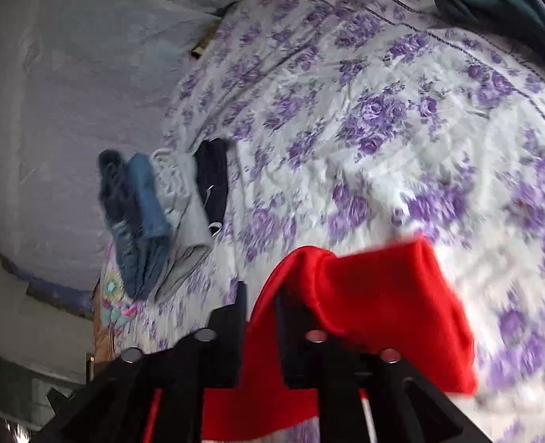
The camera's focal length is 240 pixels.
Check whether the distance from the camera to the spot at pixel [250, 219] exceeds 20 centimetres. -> Yes.
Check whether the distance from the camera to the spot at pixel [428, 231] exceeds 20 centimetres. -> No.
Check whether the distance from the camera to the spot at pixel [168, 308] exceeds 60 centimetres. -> No.
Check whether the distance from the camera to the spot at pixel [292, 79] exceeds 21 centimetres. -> Yes.
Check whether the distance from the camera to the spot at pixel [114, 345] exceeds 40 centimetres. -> Yes.
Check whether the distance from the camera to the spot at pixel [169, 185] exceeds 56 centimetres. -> No.
